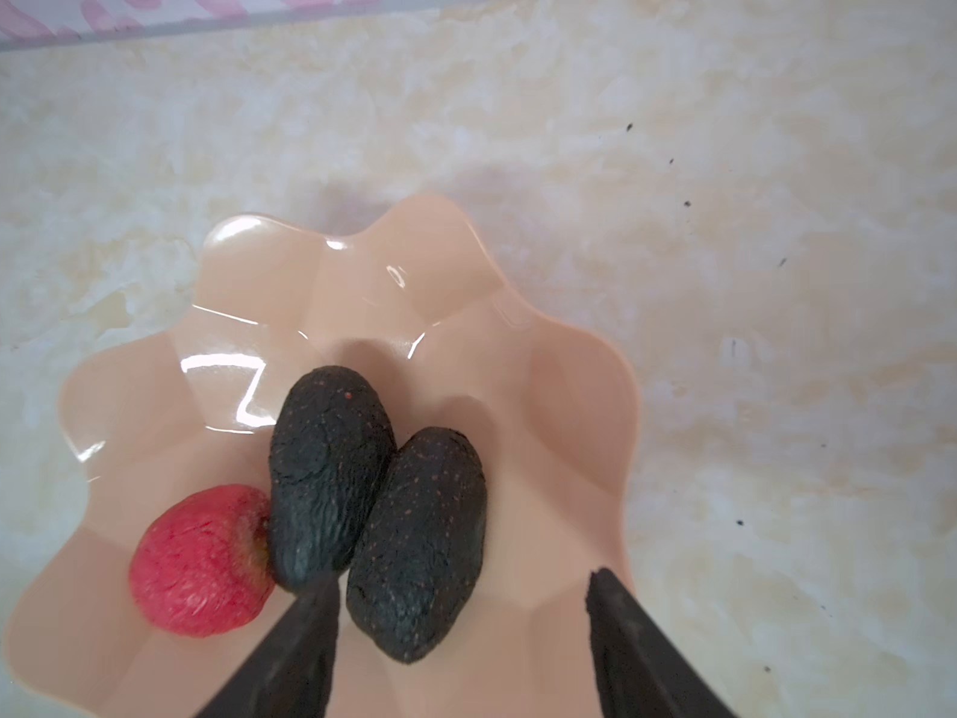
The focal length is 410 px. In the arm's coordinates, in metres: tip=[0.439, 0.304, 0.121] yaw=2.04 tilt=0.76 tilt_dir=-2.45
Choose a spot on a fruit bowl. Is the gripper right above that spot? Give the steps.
Fruit bowl: at (397, 302)
Spot straight below the gripper: (497, 539)
Gap right in the image ~ -0.043 m
Gap up in the image ~ 0.100 m
Image right, in the arm's axes = (cos(yaw), sin(yaw)) = (cos(2.04), sin(2.04)) = (-0.452, 0.892)
Image up, in the arm's axes = (-sin(yaw), cos(yaw)) = (-0.892, -0.452)
Move = gap right * image right + gap up * image up = -0.043 * (-0.452, 0.892) + 0.100 * (-0.892, -0.452) = (-0.070, -0.084) m
New position = tip + move = (0.439, 0.304) + (-0.070, -0.084) = (0.369, 0.220) m
Length of the move = sqrt((-0.070)**2 + (-0.084)**2) = 0.109 m
Lined up (within 0.02 m)? 0.109 >= 0.02, so no
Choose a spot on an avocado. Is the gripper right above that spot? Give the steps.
Avocado: at (417, 563)
Spot straight below the gripper: (497, 539)
Gap right in the image ~ -0.026 m
Gap up in the image ~ -0.004 m
Image right, in the arm's axes = (cos(yaw), sin(yaw)) = (cos(2.04), sin(2.04)) = (-0.452, 0.892)
Image up, in the arm's axes = (-sin(yaw), cos(yaw)) = (-0.892, -0.452)
Move = gap right * image right + gap up * image up = -0.026 * (-0.452, 0.892) + (-0.004) * (-0.892, -0.452) = (0.015, -0.021) m
New position = tip + move = (0.439, 0.304) + (0.015, -0.021) = (0.454, 0.283) m
Length of the move = sqrt(0.015**2 + (-0.021)**2) = 0.026 m
Lined up (within 0.02 m)? 0.026 >= 0.02, so no
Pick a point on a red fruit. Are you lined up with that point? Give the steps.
Red fruit: at (200, 570)
Spot straight below the gripper: (497, 539)
Gap right in the image ~ -0.109 m
Gap up in the image ~ -0.007 m
Image right, in the arm's axes = (cos(yaw), sin(yaw)) = (cos(2.04), sin(2.04)) = (-0.452, 0.892)
Image up, in the arm's axes = (-sin(yaw), cos(yaw)) = (-0.892, -0.452)
Move = gap right * image right + gap up * image up = -0.109 * (-0.452, 0.892) + (-0.007) * (-0.892, -0.452) = (0.056, -0.094) m
New position = tip + move = (0.439, 0.304) + (0.056, -0.094) = (0.495, 0.210) m
Length of the move = sqrt(0.056**2 + (-0.094)**2) = 0.109 m
Lined up (within 0.02 m)? 0.109 >= 0.02, so no
